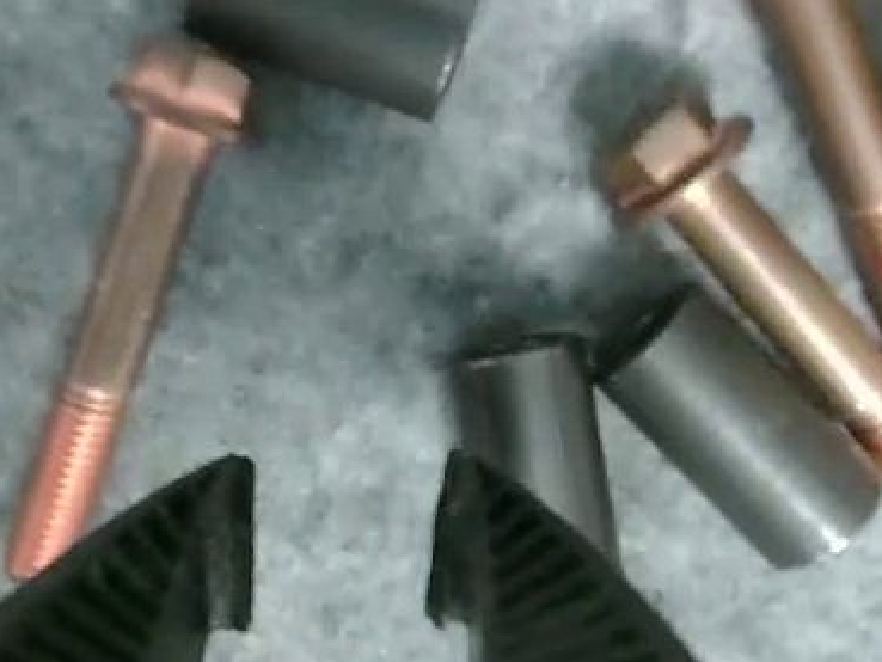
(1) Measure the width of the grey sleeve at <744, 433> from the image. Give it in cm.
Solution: 1.8 centimeters
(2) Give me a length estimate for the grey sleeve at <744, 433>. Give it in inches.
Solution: 1.3 inches
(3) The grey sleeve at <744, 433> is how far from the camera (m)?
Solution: 0.129 meters
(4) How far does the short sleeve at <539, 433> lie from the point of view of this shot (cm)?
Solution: 13.2 centimeters
